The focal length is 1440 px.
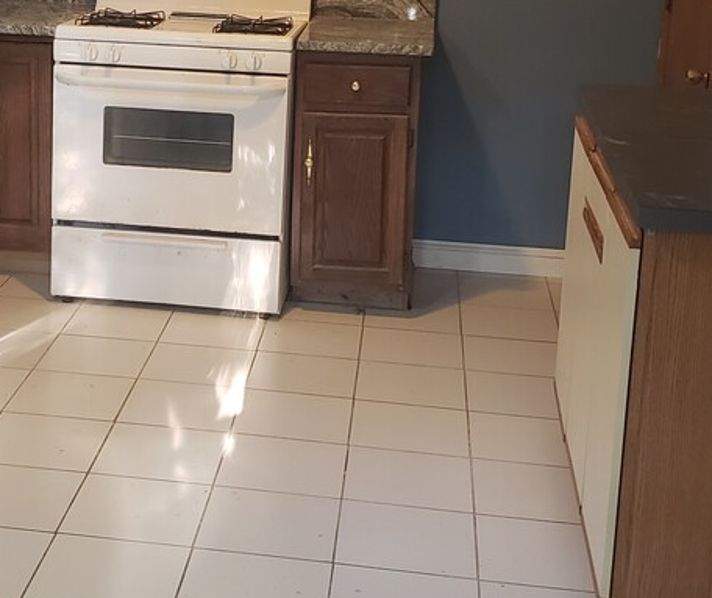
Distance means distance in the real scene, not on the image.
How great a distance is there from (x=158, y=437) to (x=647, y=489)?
4.48 feet

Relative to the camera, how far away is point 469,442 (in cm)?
370

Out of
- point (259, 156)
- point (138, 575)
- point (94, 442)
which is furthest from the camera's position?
point (259, 156)

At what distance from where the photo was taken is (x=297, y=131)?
14.5ft

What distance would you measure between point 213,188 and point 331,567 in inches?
65.2

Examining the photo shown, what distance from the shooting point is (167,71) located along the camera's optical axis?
4283 millimetres

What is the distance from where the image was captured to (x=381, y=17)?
15.9 feet

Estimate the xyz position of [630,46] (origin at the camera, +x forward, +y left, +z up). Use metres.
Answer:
(4.83, -0.89, 0.83)

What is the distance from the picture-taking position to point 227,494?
3.31m

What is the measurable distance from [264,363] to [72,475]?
0.93m

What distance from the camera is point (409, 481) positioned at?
11.3ft

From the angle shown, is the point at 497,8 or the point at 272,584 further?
the point at 497,8

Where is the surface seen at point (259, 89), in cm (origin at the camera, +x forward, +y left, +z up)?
(426, 29, 62)

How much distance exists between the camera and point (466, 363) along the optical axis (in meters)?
4.24

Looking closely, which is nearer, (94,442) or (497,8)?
(94,442)

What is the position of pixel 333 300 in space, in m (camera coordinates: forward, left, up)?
(4.67, 0.08, 0.00)

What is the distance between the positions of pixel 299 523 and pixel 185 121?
159cm

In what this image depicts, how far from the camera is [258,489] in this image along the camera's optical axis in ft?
11.0

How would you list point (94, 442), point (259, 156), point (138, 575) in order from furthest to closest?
point (259, 156)
point (94, 442)
point (138, 575)

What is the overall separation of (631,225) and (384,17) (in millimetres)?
2404

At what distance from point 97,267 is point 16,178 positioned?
439 millimetres

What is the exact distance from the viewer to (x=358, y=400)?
392cm
